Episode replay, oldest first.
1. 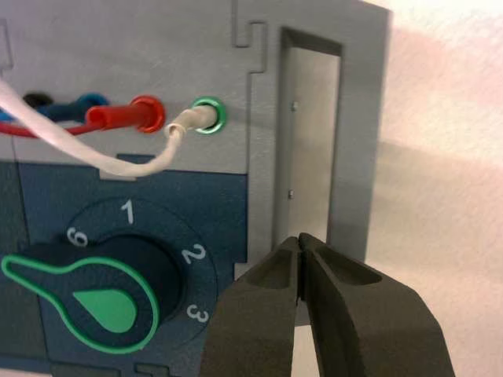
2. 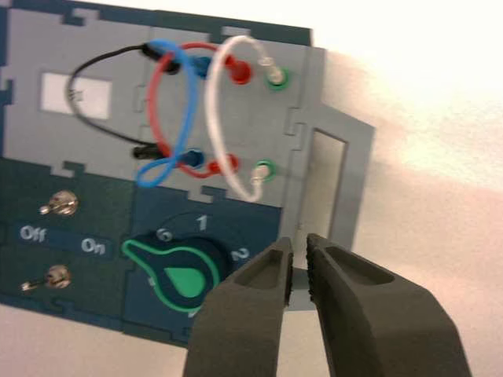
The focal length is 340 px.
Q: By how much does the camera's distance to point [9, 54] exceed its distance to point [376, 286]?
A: Approximately 15.8 cm
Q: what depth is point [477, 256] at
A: Approximately 26.4 cm
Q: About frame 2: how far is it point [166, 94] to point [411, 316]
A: Approximately 19.4 cm
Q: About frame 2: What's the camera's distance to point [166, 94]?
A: Approximately 21.9 cm
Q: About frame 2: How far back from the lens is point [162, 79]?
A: Approximately 21.8 cm
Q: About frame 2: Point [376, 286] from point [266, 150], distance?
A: Approximately 13.4 cm
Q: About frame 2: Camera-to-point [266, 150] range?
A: Approximately 20.7 cm
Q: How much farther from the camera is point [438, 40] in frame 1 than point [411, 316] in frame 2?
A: 10.2 cm
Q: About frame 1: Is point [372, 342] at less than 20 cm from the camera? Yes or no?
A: Yes
